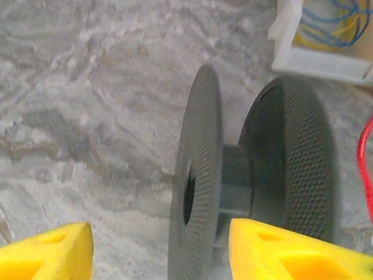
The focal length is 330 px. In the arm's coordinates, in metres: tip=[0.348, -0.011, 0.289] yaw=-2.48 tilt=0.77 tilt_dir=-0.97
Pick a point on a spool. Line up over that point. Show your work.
Spool: at (252, 172)
Where the gripper would land: (142, 228)
Gap right in the picture ≈ 0.081 m
Gap up in the picture ≈ 0.042 m
Picture right, in the arm's axes = (cos(yaw), sin(yaw)) = (cos(-2.48), sin(-2.48)) = (-0.789, -0.614)
Picture up, in the arm's axes = (-sin(yaw), cos(yaw)) = (0.614, -0.789)
Move = gap right × picture right + gap up × picture up = 0.081 × (-0.789, -0.614) + 0.042 × (0.614, -0.789) = (-0.038, -0.083) m
Goal = tip + move = (0.348, -0.011) + (-0.038, -0.083) = (0.310, -0.094) m
Length of the move = √((-0.038)² + (-0.083)²) = 0.091 m
Lined up already (within 0.02 m)? 0.091 ≥ 0.02, so no
